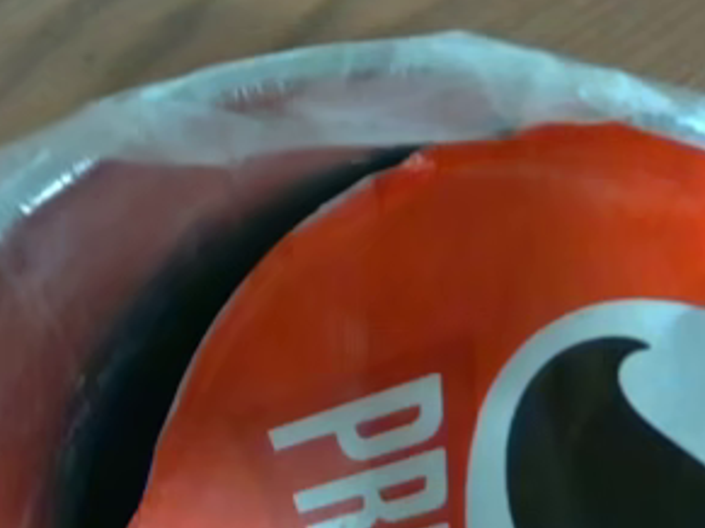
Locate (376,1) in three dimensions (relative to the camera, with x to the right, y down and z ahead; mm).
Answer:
(6, -63, 188)

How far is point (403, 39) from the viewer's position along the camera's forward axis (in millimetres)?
182

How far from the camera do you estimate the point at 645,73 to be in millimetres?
179

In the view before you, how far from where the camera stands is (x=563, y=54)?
7.12 inches

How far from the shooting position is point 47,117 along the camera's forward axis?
171 mm

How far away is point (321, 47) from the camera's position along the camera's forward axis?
0.590 feet

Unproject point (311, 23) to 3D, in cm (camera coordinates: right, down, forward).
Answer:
(-0.9, -5.6, 18.4)

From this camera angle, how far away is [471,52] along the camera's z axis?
0.180 metres

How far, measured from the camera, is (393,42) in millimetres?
182

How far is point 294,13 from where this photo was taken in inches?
7.30

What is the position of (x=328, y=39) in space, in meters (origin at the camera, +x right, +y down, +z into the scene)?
(-0.005, -0.052, 0.182)

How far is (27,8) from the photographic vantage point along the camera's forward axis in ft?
0.607
